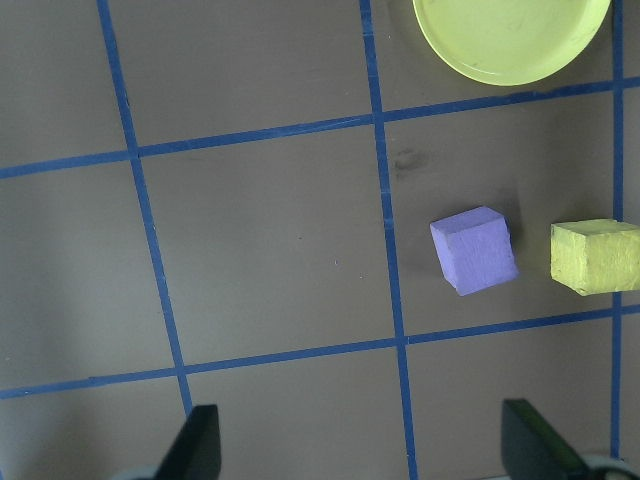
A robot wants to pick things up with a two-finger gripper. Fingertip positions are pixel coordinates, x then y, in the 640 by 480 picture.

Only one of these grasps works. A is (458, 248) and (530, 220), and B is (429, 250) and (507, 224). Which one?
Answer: B

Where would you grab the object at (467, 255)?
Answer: [[431, 260], [511, 237]]

